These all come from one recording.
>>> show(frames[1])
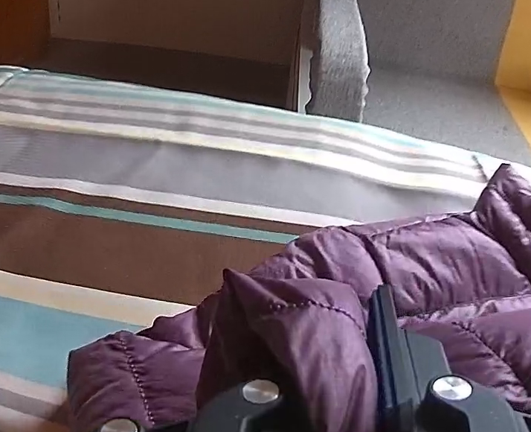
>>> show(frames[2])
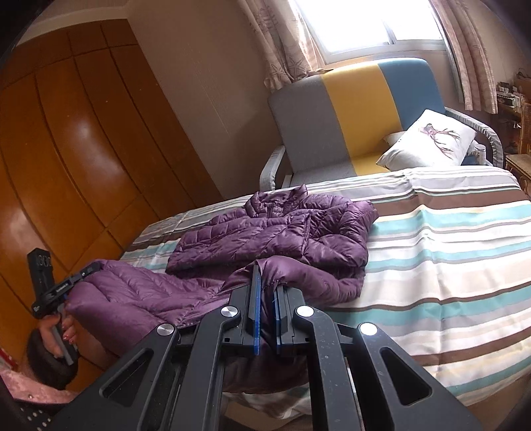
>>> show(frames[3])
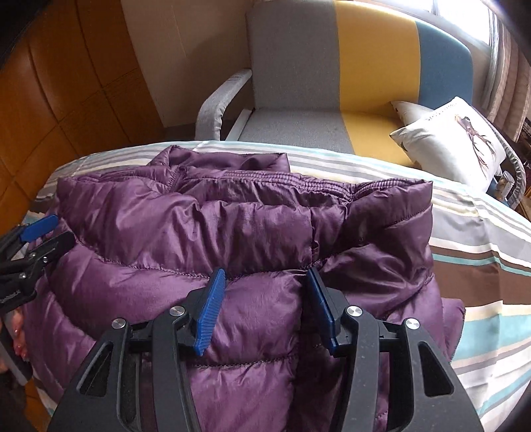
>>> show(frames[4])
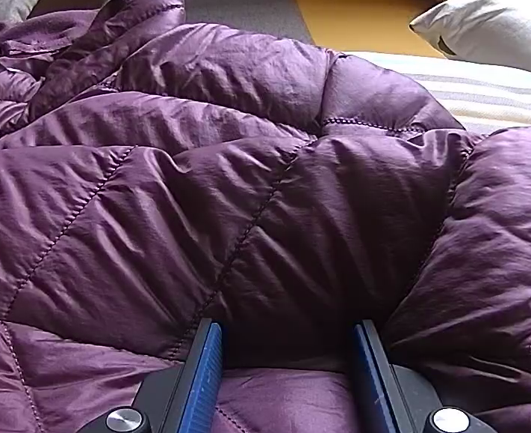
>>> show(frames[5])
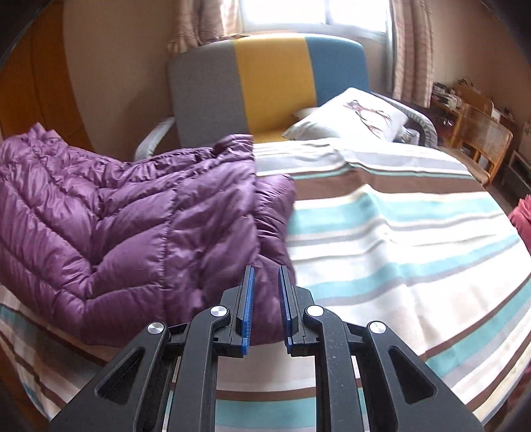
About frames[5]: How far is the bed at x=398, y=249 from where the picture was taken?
roughly 7.2 inches
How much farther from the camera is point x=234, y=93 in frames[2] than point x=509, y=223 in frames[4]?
51.2 inches
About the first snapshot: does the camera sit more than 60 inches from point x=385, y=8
no
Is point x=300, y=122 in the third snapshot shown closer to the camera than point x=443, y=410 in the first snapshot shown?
no
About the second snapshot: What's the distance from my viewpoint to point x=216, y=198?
roughly 82.8 inches
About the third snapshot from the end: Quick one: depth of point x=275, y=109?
roughly 31.6 inches
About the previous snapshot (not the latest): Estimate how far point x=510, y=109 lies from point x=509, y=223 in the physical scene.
roughly 6.0 inches
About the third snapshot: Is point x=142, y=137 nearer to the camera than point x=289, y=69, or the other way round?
point x=289, y=69
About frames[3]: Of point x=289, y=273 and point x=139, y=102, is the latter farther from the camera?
yes
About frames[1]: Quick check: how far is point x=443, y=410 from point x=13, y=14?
roughly 60.8 inches
